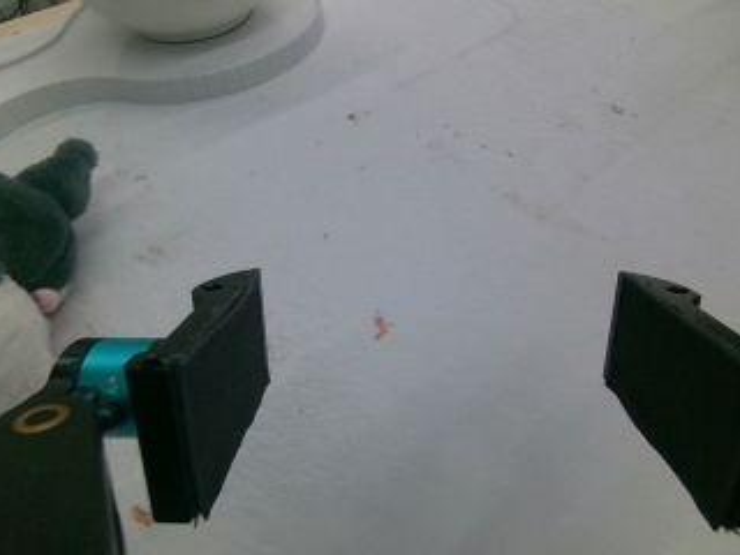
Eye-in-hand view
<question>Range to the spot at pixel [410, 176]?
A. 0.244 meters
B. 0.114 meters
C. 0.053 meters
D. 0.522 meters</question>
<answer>A.</answer>
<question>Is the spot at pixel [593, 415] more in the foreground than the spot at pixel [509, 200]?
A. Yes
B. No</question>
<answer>A.</answer>
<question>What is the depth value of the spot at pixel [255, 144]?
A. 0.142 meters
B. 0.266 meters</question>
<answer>B.</answer>
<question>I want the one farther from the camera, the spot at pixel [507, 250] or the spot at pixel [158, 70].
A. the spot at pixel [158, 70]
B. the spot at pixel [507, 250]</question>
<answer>A.</answer>
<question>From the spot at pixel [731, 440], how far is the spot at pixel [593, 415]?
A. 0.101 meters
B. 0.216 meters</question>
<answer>A.</answer>
